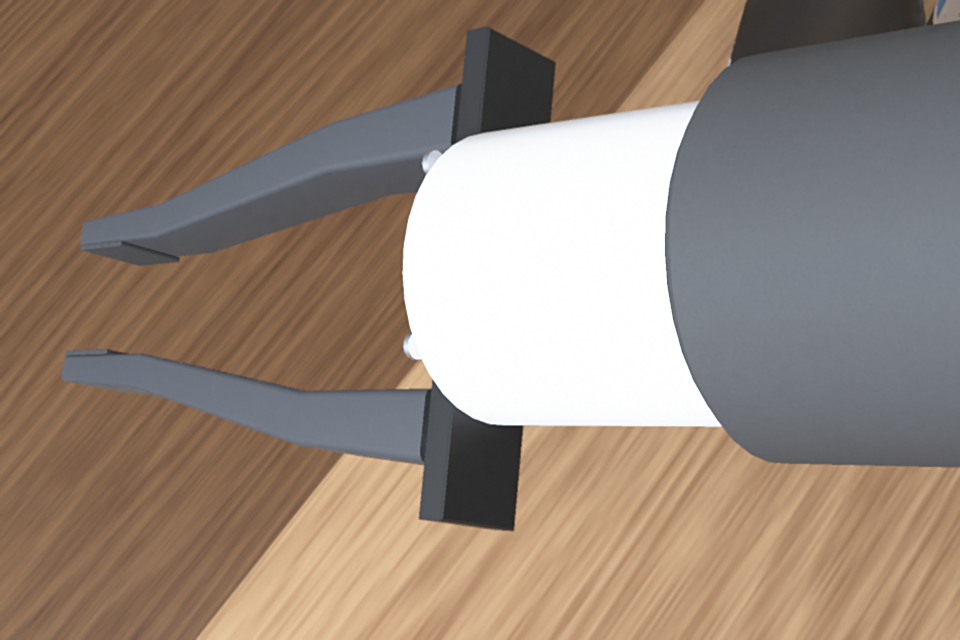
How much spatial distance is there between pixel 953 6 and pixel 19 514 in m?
0.884

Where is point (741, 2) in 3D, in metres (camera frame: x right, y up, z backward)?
(0.111, 0.135, -0.666)

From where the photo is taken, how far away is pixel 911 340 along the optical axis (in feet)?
0.705

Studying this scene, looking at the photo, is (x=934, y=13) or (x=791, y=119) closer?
(x=791, y=119)

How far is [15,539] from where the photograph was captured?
122.6 cm

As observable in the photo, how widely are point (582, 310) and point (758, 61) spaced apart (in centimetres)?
4.9

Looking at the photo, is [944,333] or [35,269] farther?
[35,269]

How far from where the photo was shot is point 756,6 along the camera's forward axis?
1.613ft

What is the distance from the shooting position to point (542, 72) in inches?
12.35

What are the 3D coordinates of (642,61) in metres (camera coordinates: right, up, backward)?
(0.145, 0.230, -1.393)

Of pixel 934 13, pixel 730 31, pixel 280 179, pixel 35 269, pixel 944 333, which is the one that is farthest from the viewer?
pixel 35 269

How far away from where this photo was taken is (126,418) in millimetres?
1265

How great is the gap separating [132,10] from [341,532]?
946mm

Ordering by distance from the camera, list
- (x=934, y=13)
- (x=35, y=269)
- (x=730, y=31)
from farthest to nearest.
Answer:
(x=35, y=269) > (x=730, y=31) > (x=934, y=13)

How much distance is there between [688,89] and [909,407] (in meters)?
0.442

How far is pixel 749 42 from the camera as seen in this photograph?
1.620ft

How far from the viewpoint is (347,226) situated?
1.331 meters

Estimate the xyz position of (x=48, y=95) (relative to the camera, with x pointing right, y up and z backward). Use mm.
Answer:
(-380, 198, -1379)

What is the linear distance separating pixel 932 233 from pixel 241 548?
106.1 cm

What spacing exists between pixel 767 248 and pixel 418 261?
0.074m

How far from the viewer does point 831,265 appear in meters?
0.219

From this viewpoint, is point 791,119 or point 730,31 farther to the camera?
point 730,31

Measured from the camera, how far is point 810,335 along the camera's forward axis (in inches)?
8.83
